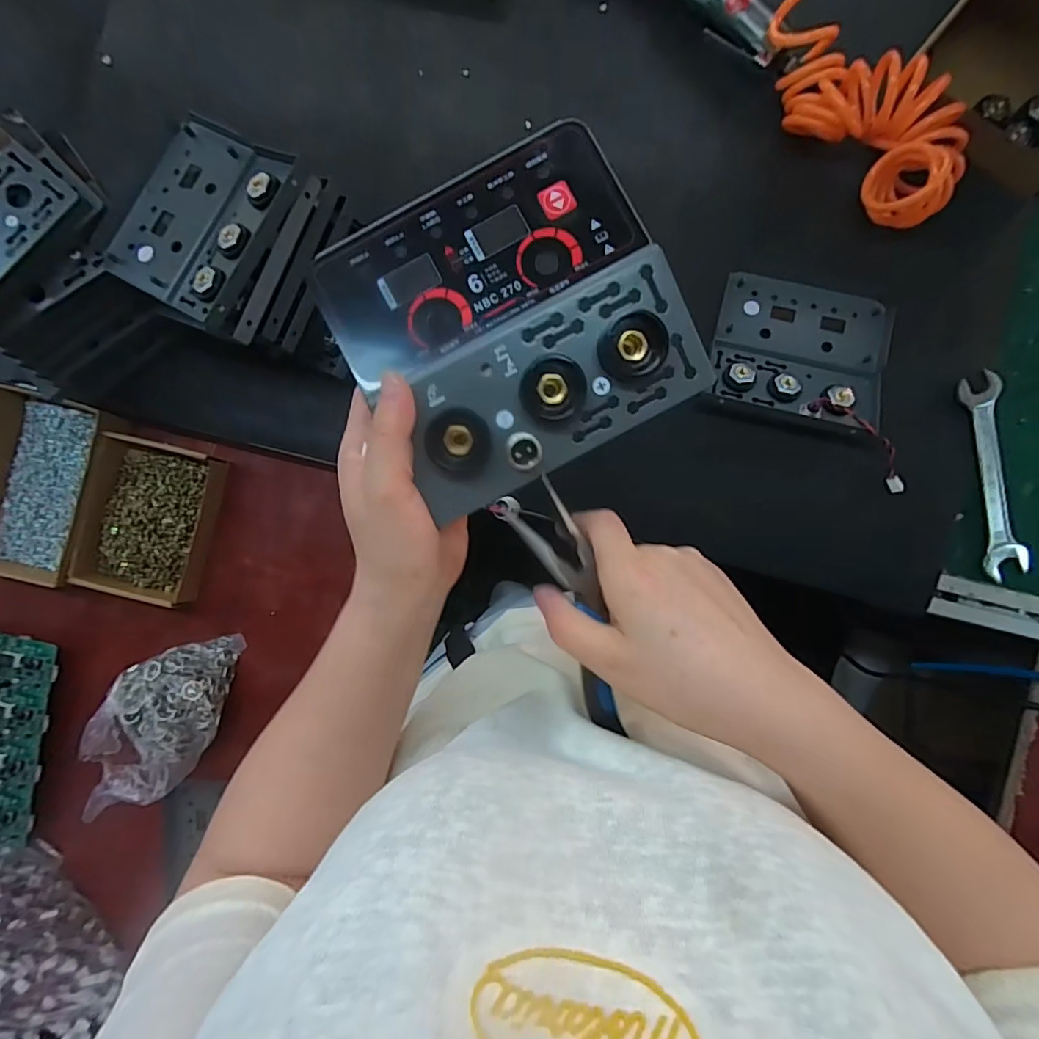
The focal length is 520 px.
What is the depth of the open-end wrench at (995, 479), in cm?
49.5
